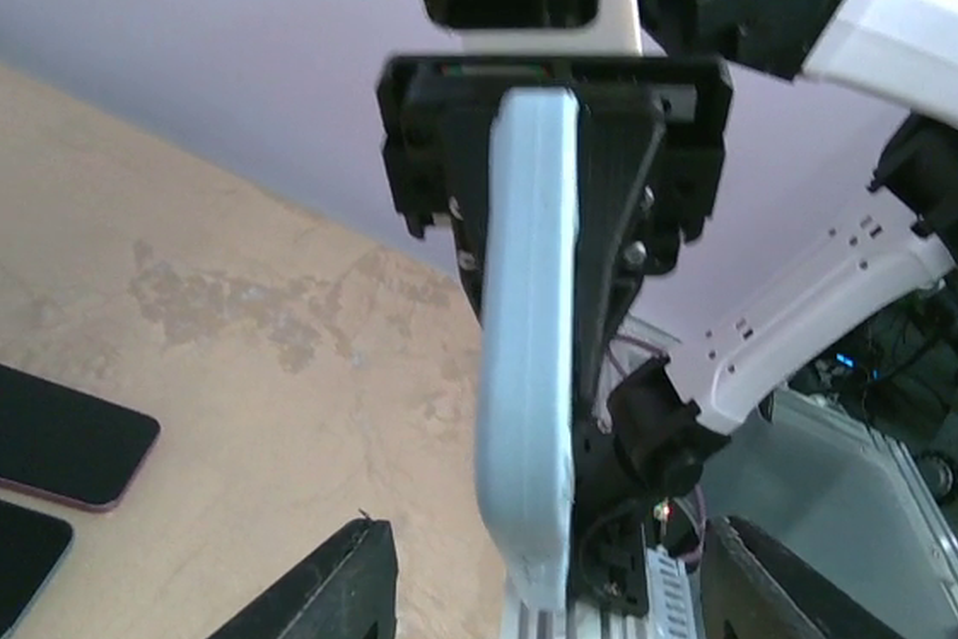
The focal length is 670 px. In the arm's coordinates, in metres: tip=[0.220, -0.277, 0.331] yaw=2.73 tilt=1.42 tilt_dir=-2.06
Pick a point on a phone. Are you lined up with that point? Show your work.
Phone: at (70, 448)
Where the gripper would land if lowered vertically: (547, 554)
Offset right in the image ≈ -0.157 m
Offset up in the image ≈ 0.212 m
Image right, in the arm's axes = (cos(yaw), sin(yaw)) = (cos(2.73), sin(2.73)) = (-0.916, 0.400)
Image up, in the arm's axes = (-sin(yaw), cos(yaw)) = (-0.400, -0.916)
Move = offset right · image right + offset up · image up = -0.157 · (-0.916, 0.400) + 0.212 · (-0.400, -0.916) = (0.059, -0.257) m
New position = tip + move = (0.220, -0.277) + (0.059, -0.257) = (0.279, -0.534) m
Length of the move = √(0.059² + (-0.257)²) = 0.264 m
Lined up (within 0.02 m)? 0.264 ≥ 0.02, so no
